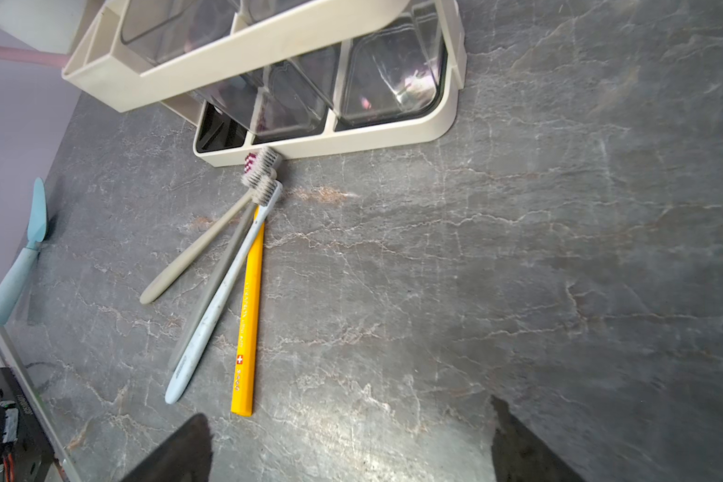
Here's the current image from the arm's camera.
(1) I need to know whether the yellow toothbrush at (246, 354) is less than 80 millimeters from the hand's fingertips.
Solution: no
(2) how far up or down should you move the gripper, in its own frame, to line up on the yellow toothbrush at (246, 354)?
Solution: down: 64 millimeters
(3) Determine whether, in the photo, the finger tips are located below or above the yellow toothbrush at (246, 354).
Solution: below
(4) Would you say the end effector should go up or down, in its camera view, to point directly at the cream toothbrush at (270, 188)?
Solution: up
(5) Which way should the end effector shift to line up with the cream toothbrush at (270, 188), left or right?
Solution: left
